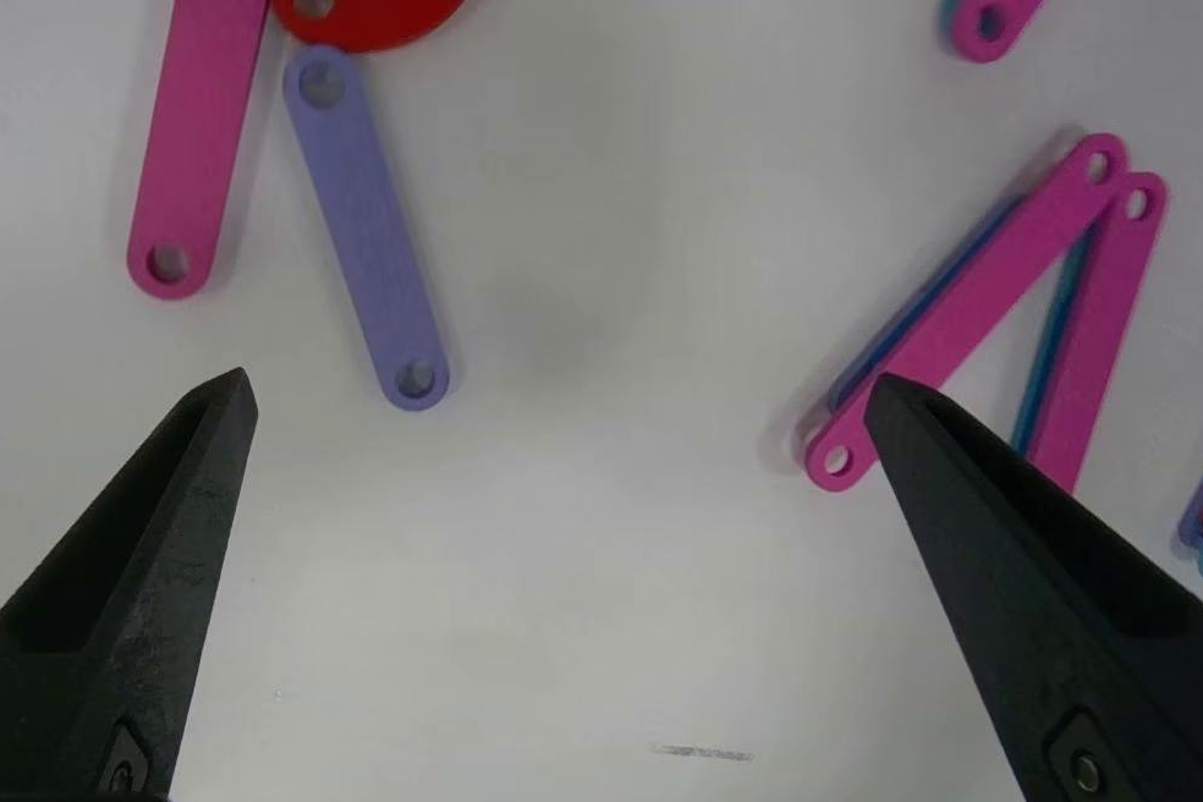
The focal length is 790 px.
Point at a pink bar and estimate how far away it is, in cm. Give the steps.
Location: (193, 147)
Opposite edges: (149, 136), (236, 153)
Apparent size = √((236 − 149)² + (153 − 136)²) = 89 px
Actual size ≈ 1.9 cm
Depth = focal length × actual size / apparent size = 790 × 1.9 / 89 = 16.9 cm
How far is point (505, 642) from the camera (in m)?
0.23
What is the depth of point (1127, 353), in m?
0.26
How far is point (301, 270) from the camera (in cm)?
19.4
